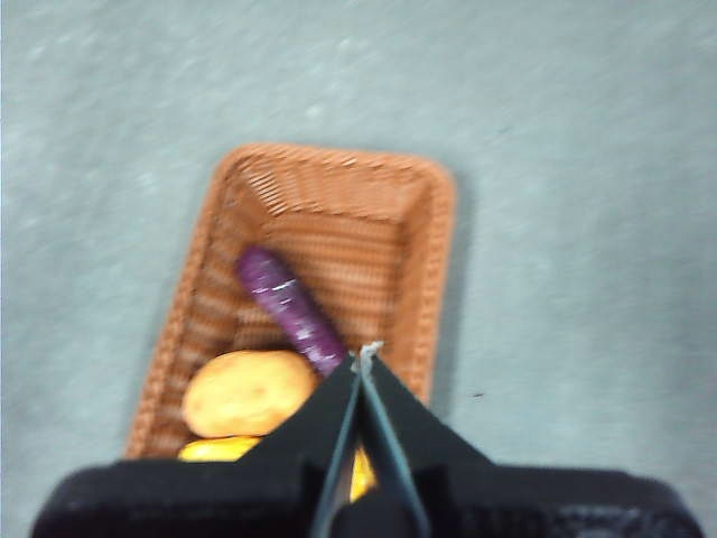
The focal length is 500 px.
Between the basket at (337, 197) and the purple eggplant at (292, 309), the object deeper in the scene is the basket.
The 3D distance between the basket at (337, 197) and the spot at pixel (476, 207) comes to 12.6 centimetres.
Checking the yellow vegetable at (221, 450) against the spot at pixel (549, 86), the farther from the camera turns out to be the spot at pixel (549, 86).
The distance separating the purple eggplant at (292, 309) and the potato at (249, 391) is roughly 6.9 centimetres.
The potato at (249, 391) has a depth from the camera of 34.4 centimetres.
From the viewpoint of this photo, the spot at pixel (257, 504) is 5.3 centimetres away.
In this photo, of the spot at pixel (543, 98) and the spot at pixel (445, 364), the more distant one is the spot at pixel (543, 98).
